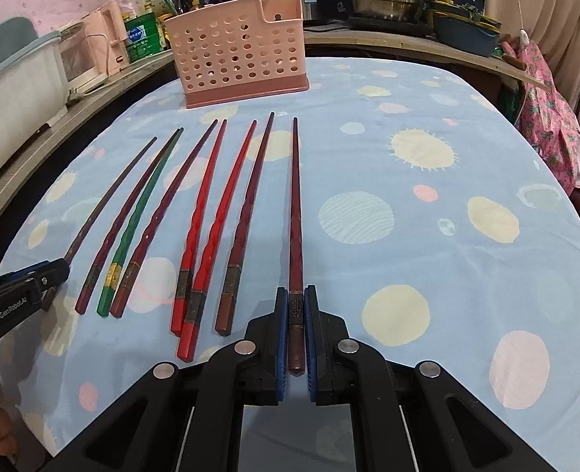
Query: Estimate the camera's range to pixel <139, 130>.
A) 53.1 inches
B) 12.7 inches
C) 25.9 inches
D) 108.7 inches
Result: B) 12.7 inches
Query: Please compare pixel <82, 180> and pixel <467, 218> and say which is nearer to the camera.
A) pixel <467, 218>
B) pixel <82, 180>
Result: A) pixel <467, 218>
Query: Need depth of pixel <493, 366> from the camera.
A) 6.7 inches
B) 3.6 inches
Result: B) 3.6 inches
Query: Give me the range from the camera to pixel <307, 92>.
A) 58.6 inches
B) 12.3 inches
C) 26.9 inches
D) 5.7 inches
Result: B) 12.3 inches
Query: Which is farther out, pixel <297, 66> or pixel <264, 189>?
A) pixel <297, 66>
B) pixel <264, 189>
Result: A) pixel <297, 66>
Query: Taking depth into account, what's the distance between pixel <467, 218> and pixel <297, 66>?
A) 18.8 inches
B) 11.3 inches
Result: B) 11.3 inches
